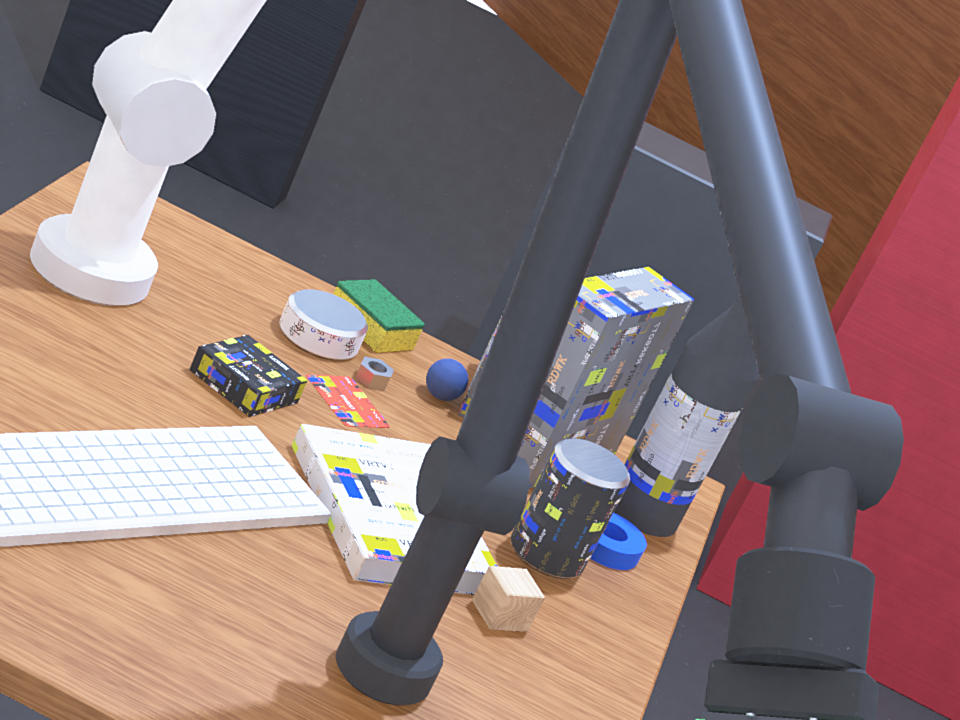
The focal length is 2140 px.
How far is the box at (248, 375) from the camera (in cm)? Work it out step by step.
Real size ~ 9.4 cm
Opposite edges: (207, 344), (287, 405)
Size in pixels = sqrt((287 - 207)**2 + (405 - 344)**2) = 101 px
Depth = focal length * real size / size in pixels = 2140 * 9.4 / 101 = 199.2 cm
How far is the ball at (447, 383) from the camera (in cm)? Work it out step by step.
Real size ~ 4.2 cm
Opposite edges: (447, 358), (447, 400)
Size in pixels = 400 - 358 = 42 px
Depth = focal length * real size / size in pixels = 2140 * 4.2 / 42 = 214.0 cm
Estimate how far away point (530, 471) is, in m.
2.049
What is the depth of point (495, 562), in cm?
192.1
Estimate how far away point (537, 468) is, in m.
2.052
